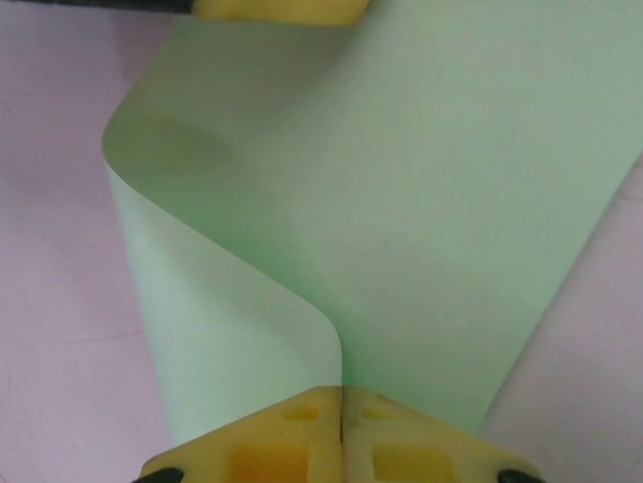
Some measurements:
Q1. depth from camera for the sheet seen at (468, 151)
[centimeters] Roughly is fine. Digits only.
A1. 9

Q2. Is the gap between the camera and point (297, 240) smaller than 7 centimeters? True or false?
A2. False

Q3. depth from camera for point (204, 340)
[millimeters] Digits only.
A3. 115

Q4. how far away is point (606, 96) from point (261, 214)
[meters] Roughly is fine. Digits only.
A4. 0.07

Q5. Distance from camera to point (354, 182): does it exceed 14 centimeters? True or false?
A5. False

